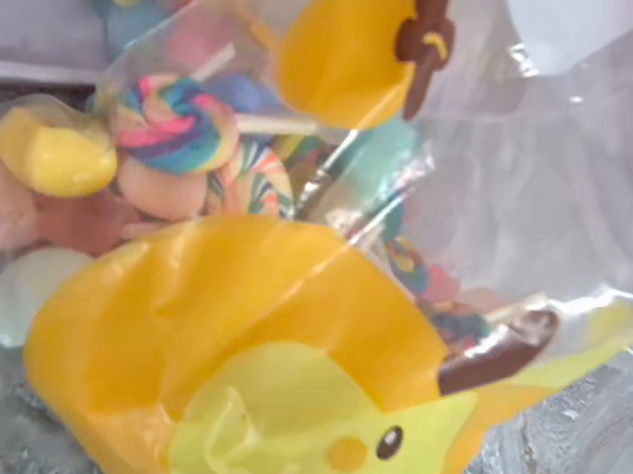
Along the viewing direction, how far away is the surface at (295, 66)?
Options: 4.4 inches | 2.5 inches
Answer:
4.4 inches
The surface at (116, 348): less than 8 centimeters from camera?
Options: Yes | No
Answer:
No
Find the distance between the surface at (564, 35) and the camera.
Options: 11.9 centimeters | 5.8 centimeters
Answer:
11.9 centimeters
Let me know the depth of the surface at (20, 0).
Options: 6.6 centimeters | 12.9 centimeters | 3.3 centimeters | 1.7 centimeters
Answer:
12.9 centimeters
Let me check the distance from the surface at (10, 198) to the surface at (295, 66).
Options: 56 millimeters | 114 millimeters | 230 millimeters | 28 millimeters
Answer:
56 millimeters
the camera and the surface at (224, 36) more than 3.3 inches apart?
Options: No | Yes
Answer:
Yes
